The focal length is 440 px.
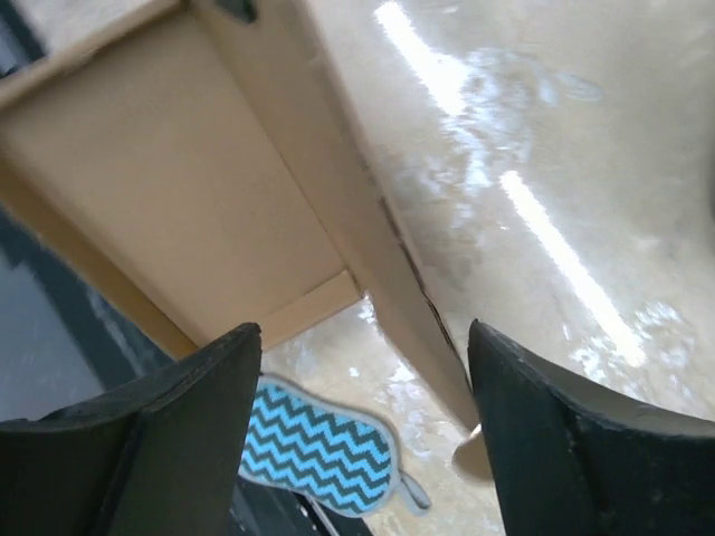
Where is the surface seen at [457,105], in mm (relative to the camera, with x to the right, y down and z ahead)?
(66, -123, 319)

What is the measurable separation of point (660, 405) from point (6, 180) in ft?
1.411

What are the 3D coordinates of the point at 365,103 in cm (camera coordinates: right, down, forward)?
(0.0, -13.1, 33.6)

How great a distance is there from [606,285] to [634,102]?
0.124 meters

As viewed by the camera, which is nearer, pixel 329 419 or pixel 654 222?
pixel 654 222

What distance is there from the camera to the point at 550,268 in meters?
0.315

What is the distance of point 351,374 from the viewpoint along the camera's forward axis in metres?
0.363

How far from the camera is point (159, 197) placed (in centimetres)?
26.5

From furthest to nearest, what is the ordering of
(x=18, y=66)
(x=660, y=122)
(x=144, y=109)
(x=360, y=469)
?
(x=18, y=66) → (x=360, y=469) → (x=660, y=122) → (x=144, y=109)

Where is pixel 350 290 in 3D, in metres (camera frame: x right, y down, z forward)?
(-0.012, 0.012, 0.318)

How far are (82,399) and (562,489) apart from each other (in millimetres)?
482

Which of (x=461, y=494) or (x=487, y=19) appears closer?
(x=487, y=19)

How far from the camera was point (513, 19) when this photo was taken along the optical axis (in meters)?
0.303

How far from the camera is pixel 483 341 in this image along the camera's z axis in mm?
127

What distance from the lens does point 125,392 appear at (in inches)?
3.34

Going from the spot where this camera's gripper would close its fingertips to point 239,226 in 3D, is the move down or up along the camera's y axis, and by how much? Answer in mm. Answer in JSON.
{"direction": "up", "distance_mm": 50}

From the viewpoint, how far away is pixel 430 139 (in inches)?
12.85

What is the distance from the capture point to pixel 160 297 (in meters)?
0.297

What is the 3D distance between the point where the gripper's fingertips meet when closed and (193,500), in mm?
74

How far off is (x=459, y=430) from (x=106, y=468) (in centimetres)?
31.8

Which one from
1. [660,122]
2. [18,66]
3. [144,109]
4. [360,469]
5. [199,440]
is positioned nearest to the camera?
[199,440]

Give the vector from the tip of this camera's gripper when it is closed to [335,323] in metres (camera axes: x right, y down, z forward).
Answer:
(-0.024, 0.022, 0.213)

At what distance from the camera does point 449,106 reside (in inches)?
12.62

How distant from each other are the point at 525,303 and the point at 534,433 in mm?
248

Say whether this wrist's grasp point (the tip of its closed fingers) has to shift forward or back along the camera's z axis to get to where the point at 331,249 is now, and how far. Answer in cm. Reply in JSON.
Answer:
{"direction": "forward", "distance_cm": 16.8}

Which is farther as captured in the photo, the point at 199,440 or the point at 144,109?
the point at 144,109

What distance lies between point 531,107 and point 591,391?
0.894 ft
